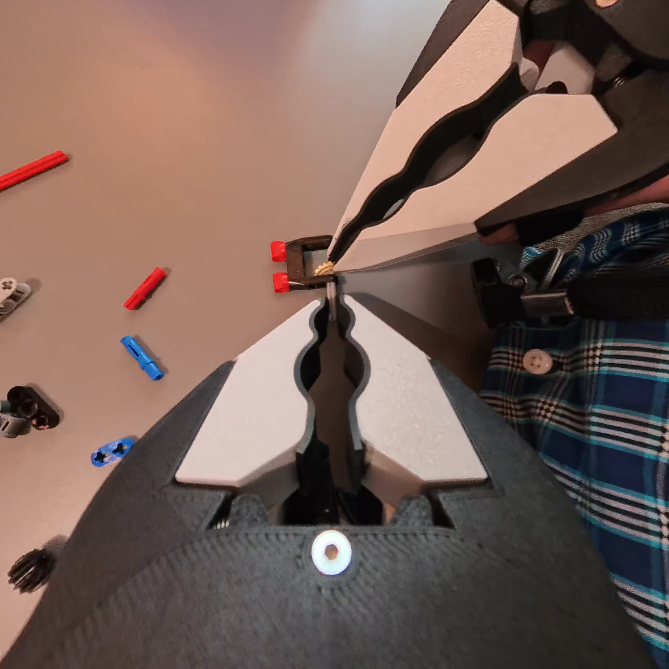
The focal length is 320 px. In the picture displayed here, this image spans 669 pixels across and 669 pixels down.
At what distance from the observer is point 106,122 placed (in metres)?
0.170

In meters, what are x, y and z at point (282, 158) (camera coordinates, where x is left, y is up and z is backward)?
(0.029, 0.098, -0.175)

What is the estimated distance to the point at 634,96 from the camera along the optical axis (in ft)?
0.275

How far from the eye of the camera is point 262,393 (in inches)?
3.30

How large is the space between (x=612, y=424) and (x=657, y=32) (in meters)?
0.099

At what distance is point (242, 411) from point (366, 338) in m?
0.046

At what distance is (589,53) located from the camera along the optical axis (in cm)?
9.8

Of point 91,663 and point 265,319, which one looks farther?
point 265,319

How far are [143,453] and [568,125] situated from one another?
14.1cm

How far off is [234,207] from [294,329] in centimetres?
9.5

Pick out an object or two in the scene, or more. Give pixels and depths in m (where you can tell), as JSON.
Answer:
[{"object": "gear", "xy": [323, 270], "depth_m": 0.151}, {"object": "plaid shirt", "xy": [610, 425], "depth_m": 0.086}, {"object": "short grey axle", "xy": [331, 296]}]

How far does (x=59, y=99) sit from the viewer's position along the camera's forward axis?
170 millimetres

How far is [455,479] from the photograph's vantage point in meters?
0.064

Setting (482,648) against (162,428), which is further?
(162,428)

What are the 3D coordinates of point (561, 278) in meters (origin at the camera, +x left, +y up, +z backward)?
(-0.100, 0.025, -0.141)

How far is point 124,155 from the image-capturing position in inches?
6.56

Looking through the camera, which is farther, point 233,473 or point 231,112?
point 231,112

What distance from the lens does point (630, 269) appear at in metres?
0.088
